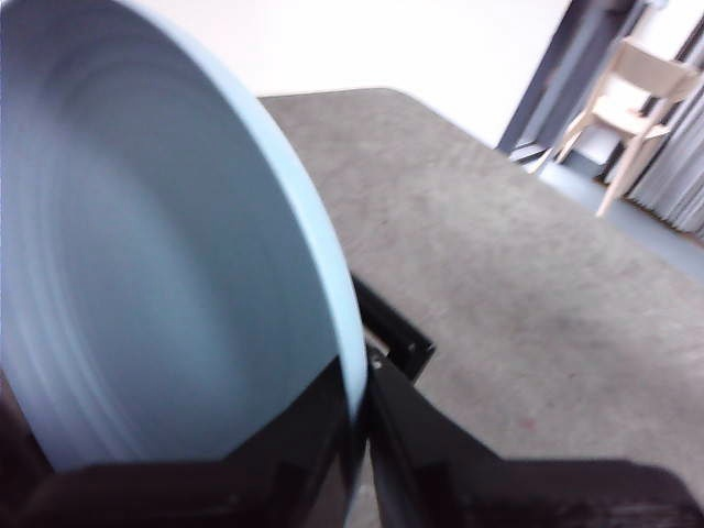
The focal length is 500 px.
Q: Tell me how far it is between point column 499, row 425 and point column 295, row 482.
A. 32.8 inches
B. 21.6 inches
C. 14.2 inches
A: C
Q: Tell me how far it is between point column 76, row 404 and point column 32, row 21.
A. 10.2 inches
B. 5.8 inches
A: B
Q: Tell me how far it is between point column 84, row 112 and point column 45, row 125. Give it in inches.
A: 0.8 inches.
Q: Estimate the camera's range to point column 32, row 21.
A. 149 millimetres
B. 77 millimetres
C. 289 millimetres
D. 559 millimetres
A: A
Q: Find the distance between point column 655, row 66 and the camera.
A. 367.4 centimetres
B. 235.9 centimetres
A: B
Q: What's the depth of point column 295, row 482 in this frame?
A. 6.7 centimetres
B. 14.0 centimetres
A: A
